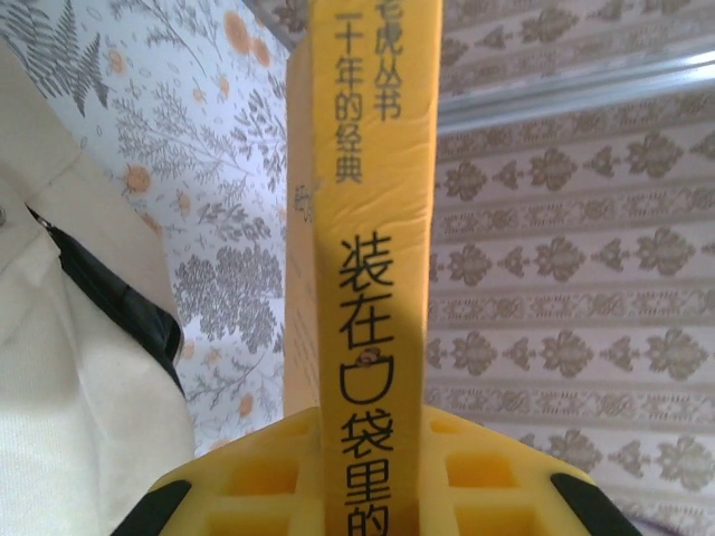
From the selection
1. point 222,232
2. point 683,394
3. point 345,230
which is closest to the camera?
point 345,230

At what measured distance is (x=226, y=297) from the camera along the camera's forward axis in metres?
0.391

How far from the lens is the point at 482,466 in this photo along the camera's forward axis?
0.070 meters

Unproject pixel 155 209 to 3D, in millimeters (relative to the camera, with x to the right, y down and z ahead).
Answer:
(-154, -44, 324)

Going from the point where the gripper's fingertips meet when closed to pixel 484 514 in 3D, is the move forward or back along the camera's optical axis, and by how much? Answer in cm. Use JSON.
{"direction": "back", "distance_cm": 3.6}

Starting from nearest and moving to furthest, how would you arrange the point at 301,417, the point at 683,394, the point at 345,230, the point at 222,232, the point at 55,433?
the point at 345,230 → the point at 301,417 → the point at 55,433 → the point at 222,232 → the point at 683,394

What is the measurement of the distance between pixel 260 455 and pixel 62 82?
0.293 metres

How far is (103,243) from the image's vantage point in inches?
9.92

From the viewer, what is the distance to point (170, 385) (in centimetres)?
27.3

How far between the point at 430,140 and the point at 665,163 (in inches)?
28.34

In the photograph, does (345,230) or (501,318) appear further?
(501,318)

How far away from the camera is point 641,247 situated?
2.007 feet

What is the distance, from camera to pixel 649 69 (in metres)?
0.613

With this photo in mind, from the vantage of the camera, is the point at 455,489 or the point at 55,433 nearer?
the point at 455,489

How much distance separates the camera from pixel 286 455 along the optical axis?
2.78 inches

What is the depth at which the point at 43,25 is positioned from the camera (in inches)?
10.06

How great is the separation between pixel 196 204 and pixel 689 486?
684 mm

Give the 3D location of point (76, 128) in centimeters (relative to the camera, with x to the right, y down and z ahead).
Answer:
(-17.9, -8.8, 27.0)

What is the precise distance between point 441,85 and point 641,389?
0.528m

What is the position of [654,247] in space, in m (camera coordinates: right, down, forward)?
(0.412, -0.030, 0.606)

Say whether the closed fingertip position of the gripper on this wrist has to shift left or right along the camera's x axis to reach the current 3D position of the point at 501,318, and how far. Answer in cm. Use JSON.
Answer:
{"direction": "right", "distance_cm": 21.4}

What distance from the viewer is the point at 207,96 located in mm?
383

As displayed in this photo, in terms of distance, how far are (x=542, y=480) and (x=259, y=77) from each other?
0.484 m

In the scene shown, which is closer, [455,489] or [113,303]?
[455,489]

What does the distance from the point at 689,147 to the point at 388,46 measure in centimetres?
73.7

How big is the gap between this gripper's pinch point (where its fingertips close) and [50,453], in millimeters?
176

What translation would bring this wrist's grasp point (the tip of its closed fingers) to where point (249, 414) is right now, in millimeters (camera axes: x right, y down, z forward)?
(-107, 103, 315)
